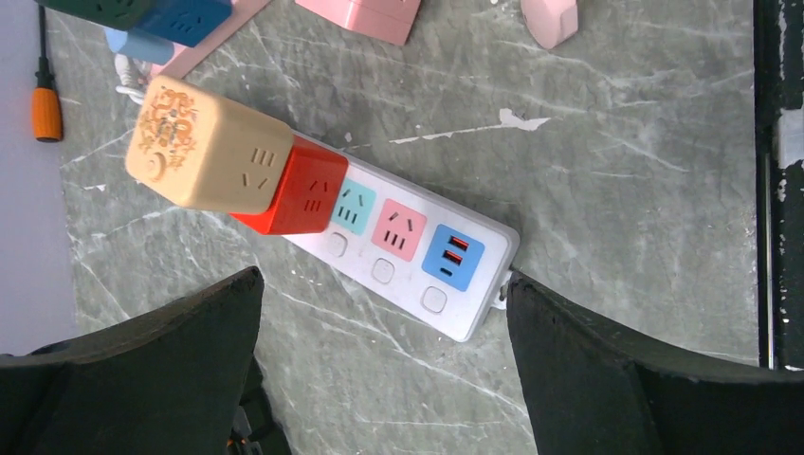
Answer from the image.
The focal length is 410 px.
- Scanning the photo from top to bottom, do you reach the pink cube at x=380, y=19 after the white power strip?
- No
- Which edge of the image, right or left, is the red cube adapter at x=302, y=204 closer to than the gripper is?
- Left
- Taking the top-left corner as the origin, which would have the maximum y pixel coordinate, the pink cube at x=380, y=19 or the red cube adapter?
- The red cube adapter
